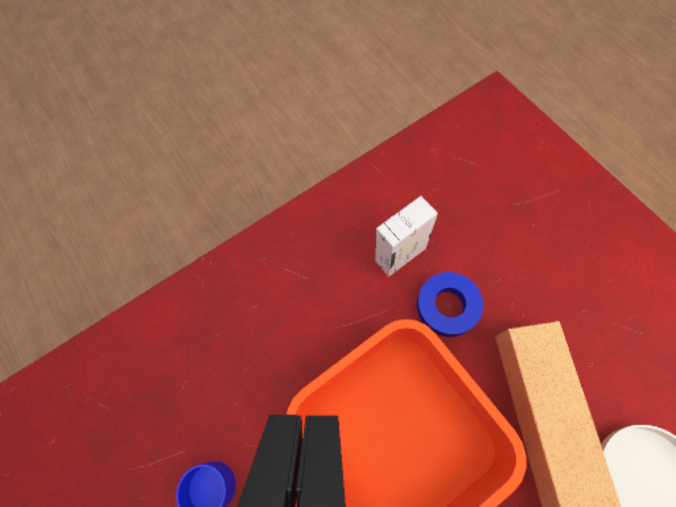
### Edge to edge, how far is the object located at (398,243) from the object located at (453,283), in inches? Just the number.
1.3

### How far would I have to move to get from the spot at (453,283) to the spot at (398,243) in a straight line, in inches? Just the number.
3.8

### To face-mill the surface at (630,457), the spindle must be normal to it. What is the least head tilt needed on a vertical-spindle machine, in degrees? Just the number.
0

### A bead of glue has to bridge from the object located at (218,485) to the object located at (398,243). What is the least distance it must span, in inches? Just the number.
9.9

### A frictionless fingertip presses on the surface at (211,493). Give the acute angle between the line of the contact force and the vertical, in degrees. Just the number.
0

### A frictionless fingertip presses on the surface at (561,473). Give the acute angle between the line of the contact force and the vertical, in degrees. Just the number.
0

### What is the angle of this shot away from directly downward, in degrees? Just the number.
21

